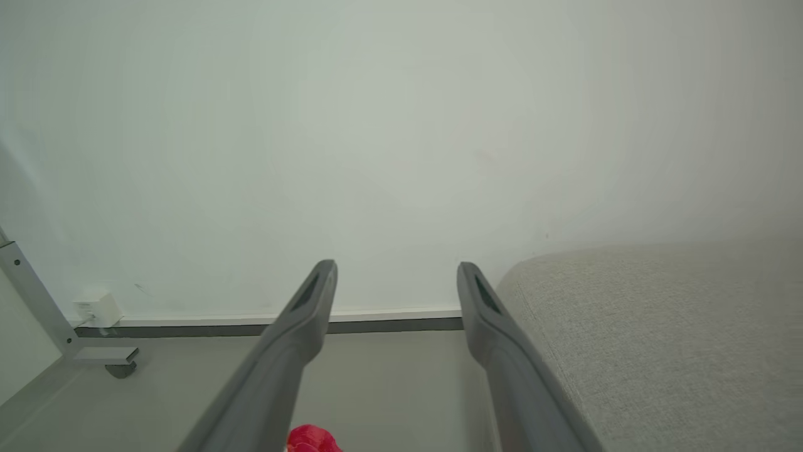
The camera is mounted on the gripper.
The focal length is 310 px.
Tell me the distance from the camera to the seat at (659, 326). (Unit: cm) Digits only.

27.0

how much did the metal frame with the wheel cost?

can't tell from the photo

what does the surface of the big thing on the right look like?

it has a fine, speckled grey weave like fabric.

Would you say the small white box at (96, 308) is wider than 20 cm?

no

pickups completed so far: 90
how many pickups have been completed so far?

90 pickups have been completed so far.

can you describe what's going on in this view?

two grey gripper fingers reach into a plain room with a pale wall and a grey floor. a fabric-covered piece of furniture sits on the right, a metal frame with a caster is on the left, and something red peeks in at the bottom.

